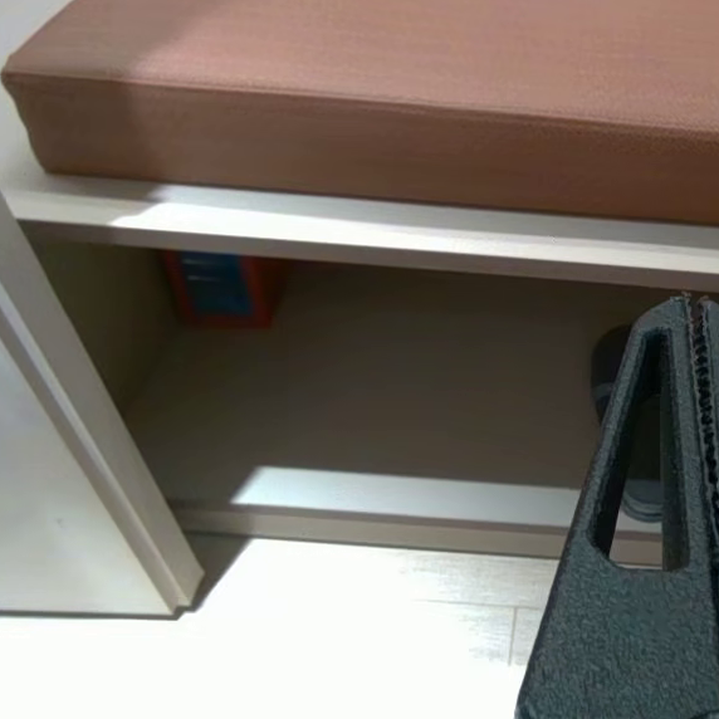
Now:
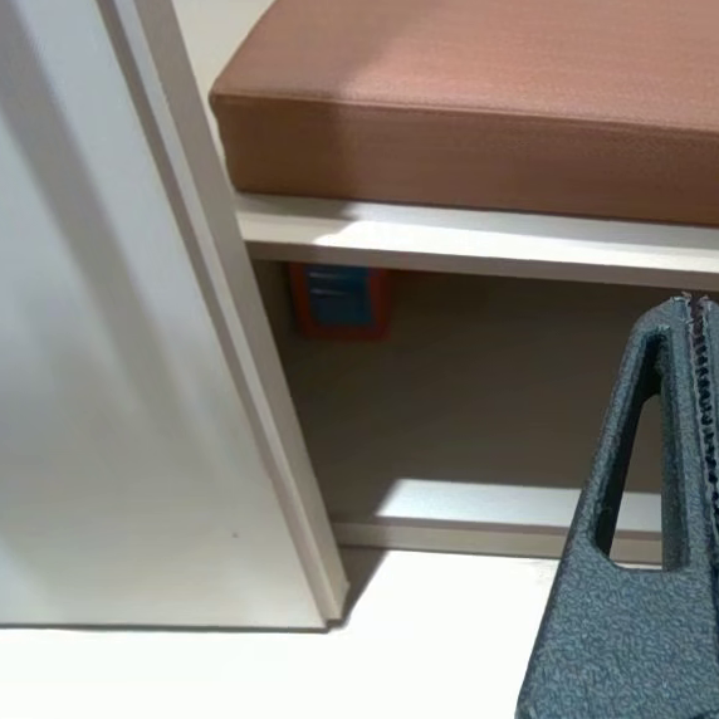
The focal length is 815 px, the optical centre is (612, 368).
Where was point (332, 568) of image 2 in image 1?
[176, 555]
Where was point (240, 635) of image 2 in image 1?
[89, 622]
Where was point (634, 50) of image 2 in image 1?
[450, 32]
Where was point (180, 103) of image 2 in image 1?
out of view
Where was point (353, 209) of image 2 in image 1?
[160, 191]
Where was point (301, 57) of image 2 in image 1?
[100, 36]
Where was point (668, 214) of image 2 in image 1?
[479, 198]
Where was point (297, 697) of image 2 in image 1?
[138, 685]
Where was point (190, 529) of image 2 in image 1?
[12, 514]
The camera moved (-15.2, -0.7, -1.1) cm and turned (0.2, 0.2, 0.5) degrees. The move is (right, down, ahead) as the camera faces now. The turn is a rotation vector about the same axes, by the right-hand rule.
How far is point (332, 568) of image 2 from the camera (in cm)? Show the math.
Same point in image 1: (176, 555)
Lens distortion: small
Without the rotation = (176, 555) rotated by (-0.2, -0.2, -0.5) degrees = (174, 562)
Parallax in x = 174 - 332 = -158 px
Pixels from centre = 174 - 612 = -438 px
Depth = (focal length * move right - pixels from centre * move ahead) / parallax = (815 * (-15.2) - (-438) * (-1.1)) / (-158) = (-12388 - 481.8) / (-158) = -12869.8 / (-158) = 81.5 cm
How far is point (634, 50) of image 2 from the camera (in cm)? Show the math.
Same point in image 1: (450, 32)
Lens distortion: small
Without the rotation = (450, 32) rotated by (-0.2, -0.2, -0.5) degrees = (444, 37)
Parallax in x = 444 - 634 = -190 px
Pixels from centre = 444 - 612 = -168 px
Depth = (focal length * move right - pixels from centre * move ahead) / parallax = (815 * (-15.2) - (-168) * (-1.1)) / (-190) = (-12388 - 184.8) / (-190) = -12572.8 / (-190) = 66.2 cm
